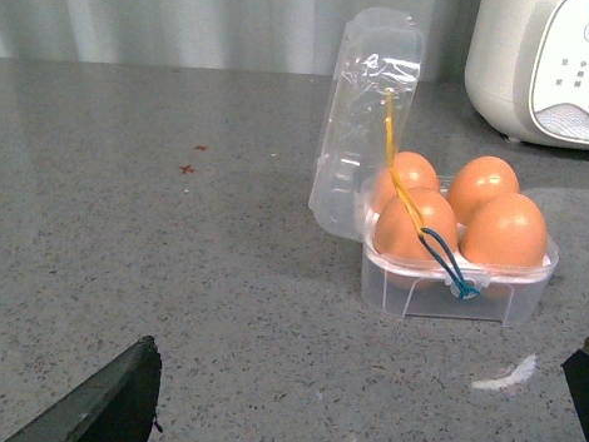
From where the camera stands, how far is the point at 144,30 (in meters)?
0.715

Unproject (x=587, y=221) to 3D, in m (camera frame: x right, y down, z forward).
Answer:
(0.218, 0.000, 0.361)

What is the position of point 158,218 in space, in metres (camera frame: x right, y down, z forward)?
(-0.092, -0.001, 0.345)

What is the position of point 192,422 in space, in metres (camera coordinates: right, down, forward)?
(-0.041, 0.082, 0.199)

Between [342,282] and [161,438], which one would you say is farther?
[342,282]

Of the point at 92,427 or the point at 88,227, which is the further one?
the point at 88,227

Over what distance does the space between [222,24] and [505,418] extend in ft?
2.100

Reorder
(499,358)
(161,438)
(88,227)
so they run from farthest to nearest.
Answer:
(88,227), (499,358), (161,438)

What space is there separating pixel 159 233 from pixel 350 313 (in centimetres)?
14.0

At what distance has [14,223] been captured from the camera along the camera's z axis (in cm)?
33.6

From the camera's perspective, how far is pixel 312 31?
0.698 meters

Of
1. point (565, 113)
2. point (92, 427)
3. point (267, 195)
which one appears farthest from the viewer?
point (565, 113)

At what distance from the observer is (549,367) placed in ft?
0.749

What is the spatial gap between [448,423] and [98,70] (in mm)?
670

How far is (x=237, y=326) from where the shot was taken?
0.820ft

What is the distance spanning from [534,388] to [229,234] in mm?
199

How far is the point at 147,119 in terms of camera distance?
1.733ft

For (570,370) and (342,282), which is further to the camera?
(342,282)

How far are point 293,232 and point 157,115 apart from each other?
27.7cm

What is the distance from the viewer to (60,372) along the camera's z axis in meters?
0.222

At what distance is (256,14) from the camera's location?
2.274ft

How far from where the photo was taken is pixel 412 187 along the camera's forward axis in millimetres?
268

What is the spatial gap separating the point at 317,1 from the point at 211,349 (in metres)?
0.570
